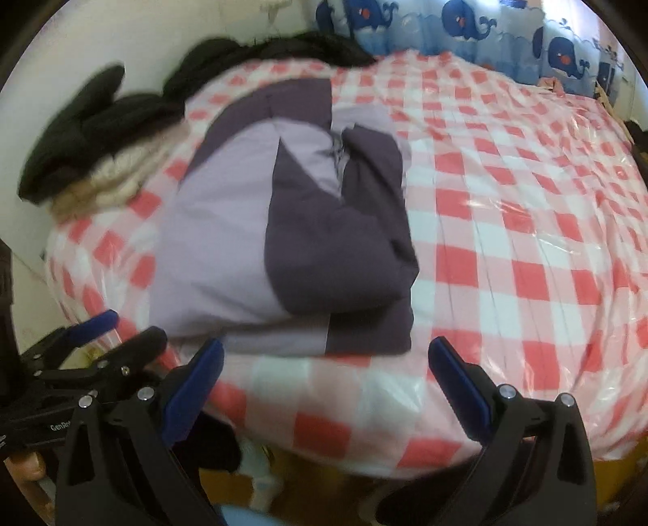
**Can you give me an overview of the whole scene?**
A table covered in shiny red and white checked plastic fills most of the view, with a folded two-tone cloth on top and more dark and beige fabric at its far left edge. Behind it hangs a light blue covering printed with blue whales. Black gripper parts with blue tips reach in from the bottom of the view.

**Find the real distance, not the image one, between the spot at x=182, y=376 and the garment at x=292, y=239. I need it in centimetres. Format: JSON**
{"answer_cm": 10.6}

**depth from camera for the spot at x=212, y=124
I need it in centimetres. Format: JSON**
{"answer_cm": 27.1}

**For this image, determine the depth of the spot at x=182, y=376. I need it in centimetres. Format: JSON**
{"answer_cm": 7.6}

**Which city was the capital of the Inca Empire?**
Cusco

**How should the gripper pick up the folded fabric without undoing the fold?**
Pinch all the layers together, then lift slowly.

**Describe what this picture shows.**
A folded piece of grey and dark purple fabric lies on a table with a red and white checked plastic cover, with black gripper parts with blue tips in the foreground.

